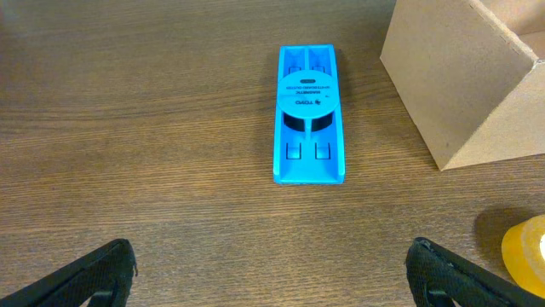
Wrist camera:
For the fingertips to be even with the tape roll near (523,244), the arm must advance 5.2 centimetres.
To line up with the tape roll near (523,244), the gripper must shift right.
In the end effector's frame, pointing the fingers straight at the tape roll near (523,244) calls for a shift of 14.8 centimetres to the right and 4.7 centimetres down.
